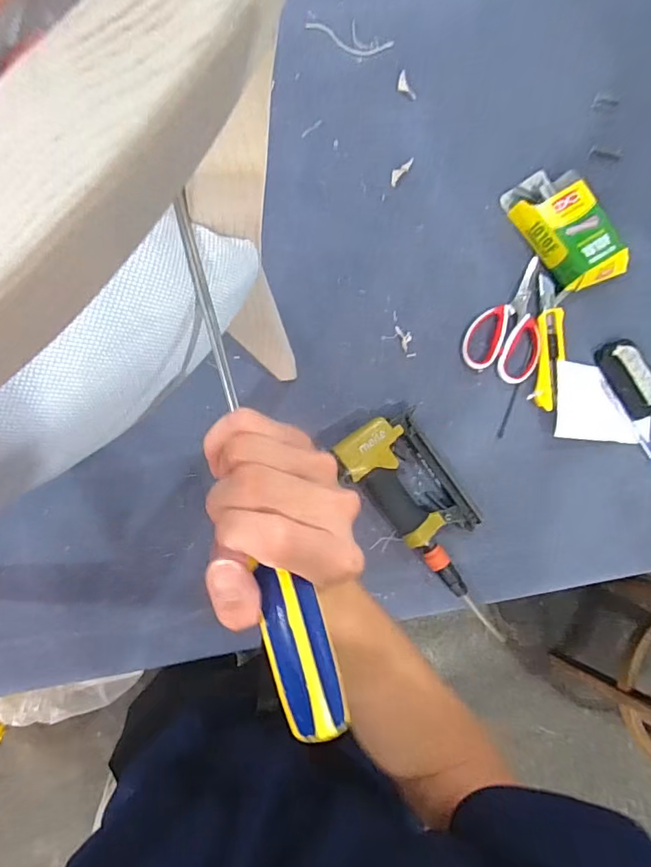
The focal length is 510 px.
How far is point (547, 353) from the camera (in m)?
0.677
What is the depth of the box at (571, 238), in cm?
68.3
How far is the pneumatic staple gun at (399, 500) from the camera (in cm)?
66.9
